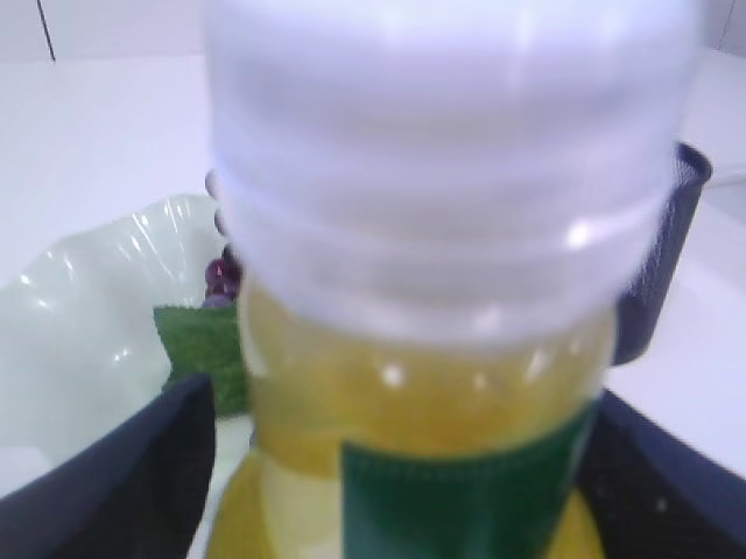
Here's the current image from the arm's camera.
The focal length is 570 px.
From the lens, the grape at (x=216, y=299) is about 265 mm away.
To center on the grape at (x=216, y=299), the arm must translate left.
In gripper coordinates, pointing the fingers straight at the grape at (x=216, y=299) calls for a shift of 76 mm to the left and 39 mm down.
